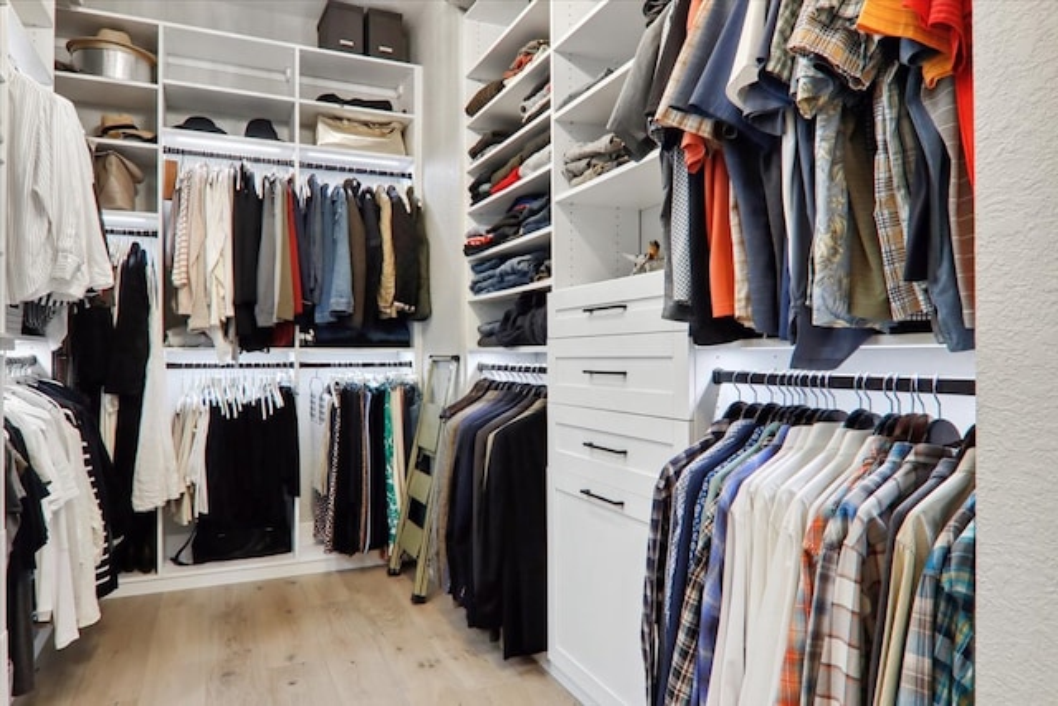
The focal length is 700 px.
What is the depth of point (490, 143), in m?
2.953
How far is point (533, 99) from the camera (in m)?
2.584
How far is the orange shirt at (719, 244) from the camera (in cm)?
132.8
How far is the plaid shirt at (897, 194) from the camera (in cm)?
98.9
